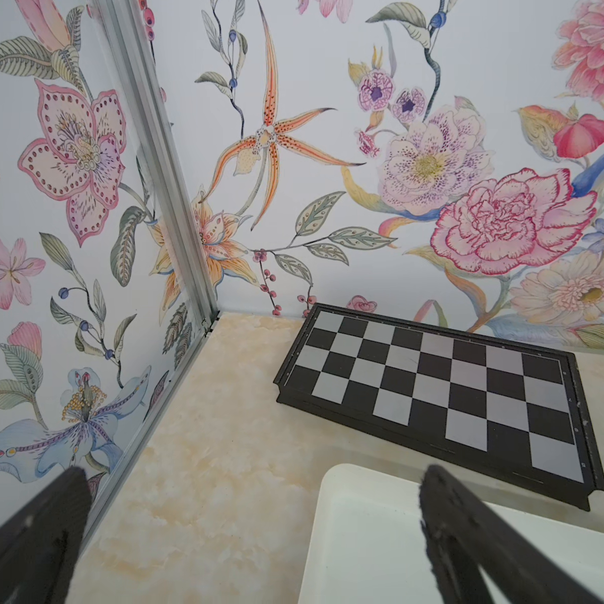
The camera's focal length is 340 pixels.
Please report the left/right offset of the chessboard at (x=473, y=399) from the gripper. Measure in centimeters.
Right by 23.6 cm.

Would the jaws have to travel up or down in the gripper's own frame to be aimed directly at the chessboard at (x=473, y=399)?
Down.

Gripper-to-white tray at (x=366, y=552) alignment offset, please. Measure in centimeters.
Right by 10.0 cm; down by 24.5 cm.

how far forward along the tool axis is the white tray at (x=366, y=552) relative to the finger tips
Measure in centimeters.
11.3 cm.

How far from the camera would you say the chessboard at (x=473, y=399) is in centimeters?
36.7 cm.

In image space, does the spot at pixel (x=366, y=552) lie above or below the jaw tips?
Below.

